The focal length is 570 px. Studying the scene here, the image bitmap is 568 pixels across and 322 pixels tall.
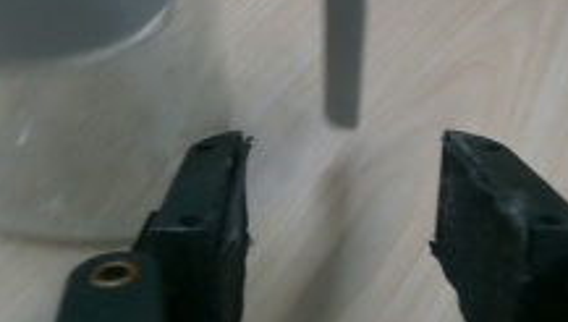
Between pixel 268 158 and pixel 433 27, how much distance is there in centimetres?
7.9

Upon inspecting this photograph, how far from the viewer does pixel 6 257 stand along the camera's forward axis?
142mm

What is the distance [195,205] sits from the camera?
78mm

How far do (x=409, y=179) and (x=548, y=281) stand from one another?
0.09m

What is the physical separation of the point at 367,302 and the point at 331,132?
0.05 m

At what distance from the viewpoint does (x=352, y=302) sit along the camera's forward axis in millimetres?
138

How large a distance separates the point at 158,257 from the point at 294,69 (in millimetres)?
116

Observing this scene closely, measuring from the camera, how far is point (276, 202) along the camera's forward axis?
153 millimetres

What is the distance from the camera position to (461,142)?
0.10 meters

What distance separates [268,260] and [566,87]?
0.11 m

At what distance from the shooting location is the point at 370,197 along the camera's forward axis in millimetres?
155

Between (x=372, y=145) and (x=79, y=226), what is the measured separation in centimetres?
8.2

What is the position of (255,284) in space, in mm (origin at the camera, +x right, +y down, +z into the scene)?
(-7, 30, 141)

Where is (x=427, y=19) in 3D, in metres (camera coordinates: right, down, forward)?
(0.050, -0.049, 0.196)

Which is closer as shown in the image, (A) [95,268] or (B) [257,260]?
(A) [95,268]

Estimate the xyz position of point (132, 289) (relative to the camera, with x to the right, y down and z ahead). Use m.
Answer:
(-0.018, 0.015, 0.067)

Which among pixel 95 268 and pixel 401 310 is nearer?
pixel 95 268

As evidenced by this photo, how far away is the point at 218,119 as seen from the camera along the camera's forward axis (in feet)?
0.52

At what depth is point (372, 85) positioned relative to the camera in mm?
178

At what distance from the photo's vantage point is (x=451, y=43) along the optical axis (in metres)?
0.19

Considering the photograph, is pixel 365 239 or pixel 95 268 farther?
pixel 365 239
